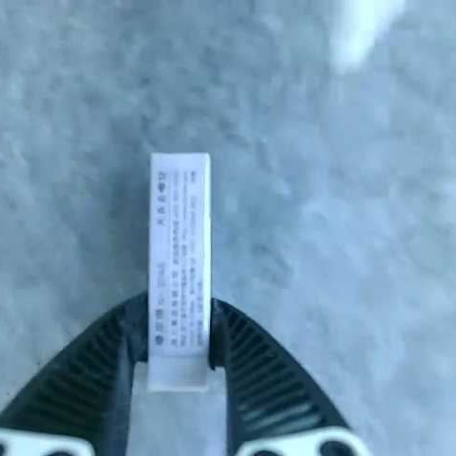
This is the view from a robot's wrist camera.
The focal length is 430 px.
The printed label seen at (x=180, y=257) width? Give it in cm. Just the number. 1.6
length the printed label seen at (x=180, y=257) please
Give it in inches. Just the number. 2.5
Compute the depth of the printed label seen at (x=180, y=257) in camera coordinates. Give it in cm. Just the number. 11.3
